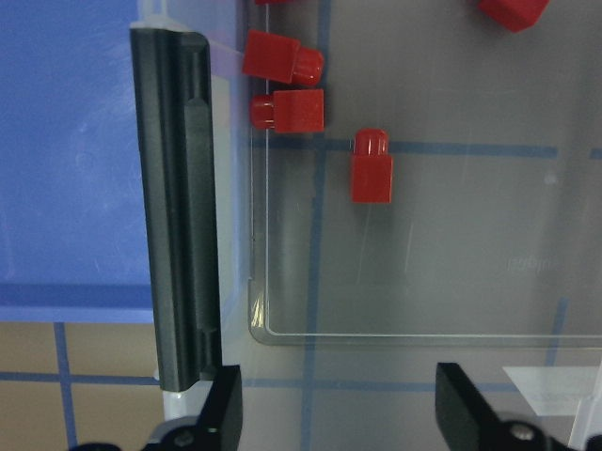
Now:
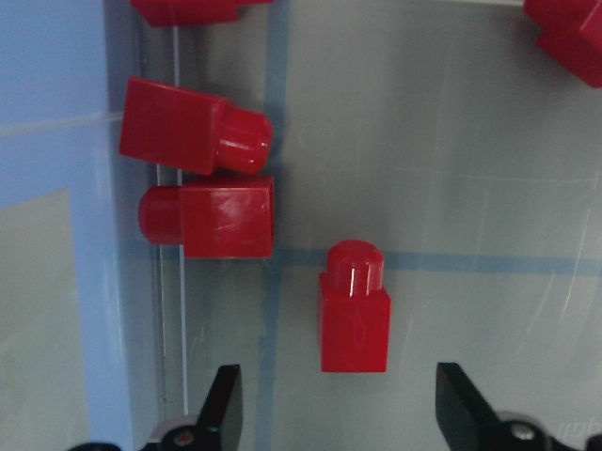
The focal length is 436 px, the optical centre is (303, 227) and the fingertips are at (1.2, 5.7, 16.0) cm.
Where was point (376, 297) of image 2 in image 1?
[383, 155]
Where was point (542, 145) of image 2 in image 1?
[483, 70]
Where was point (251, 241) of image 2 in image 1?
[312, 124]
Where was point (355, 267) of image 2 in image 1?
[371, 138]
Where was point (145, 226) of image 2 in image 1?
[253, 116]
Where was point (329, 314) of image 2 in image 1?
[357, 165]
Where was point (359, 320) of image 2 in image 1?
[374, 169]
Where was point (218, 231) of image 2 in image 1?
[295, 117]
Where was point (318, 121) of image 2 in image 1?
[348, 58]
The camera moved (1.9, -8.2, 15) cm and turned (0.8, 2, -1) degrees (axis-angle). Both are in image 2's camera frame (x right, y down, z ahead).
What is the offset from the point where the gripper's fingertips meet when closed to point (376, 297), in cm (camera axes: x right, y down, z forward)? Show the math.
In image 1: (383, 155)
Lens distortion: small
Corrected for the turn = (383, 155) rotated by (-0.8, -2, 1) degrees = (368, 163)
Disparity in y = 163 − 297 = -134 px
Pixels from centre = 163 − 227 = -64 px
Depth = (focal length × move down − pixels from centre × move ahead) ÷ disparity = (436 × (-8.2) − (-64) × 15) ÷ (-134) = (-3575.2 − (-960)) ÷ (-134) = -2615.2 ÷ (-134) = 19.5 cm
Right of the camera = (x − centre x) × depth ÷ focal length = (376 − 303) × 19.5 ÷ 436 = 3.3 cm
Down from the camera = (y − centre y) × depth ÷ focal length = (297 − 227) × 19.5 ÷ 436 = 3.1 cm
From the fingertips = (right, down, depth) − fingertips = (3.3, 3.1, 19.5) − (1.2, 5.7, 16.0) = (2.1, -2.6, 3.5) cm
Between the fingers? no
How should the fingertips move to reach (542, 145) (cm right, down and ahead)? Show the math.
In image 1: (483, 70)
Lens distortion: small
Corrected for the turn = (483, 70) rotated by (-0.8, -2, 1) degrees = (467, 82)
Disparity in x = 467 − 542 = -75 px
Pixels from centre = 467 − 303 = 164 px
Depth = (focal length × move right − pixels from centre × move ahead) ÷ disparity = (436 × 1.9 − 164 × 15) ÷ (-75) = (828.4 − 2460) ÷ (-75) = -1631.6 ÷ (-75) = 21.8 cm
Right of the camera = (x − centre x) × depth ÷ focal length = (542 − 303) × 21.8 ÷ 436 = 11.9 cm
Down from the camera = (y − centre y) × depth ÷ focal length = (145 − 227) × 21.8 ÷ 436 = -4.1 cm
From the fingertips = (right, down, depth) − fingertips = (11.9, -4.1, 21.8) − (1.2, 5.7, 16.0) = (10.7, -9.8, 5.8) cm
Between the fingers? no
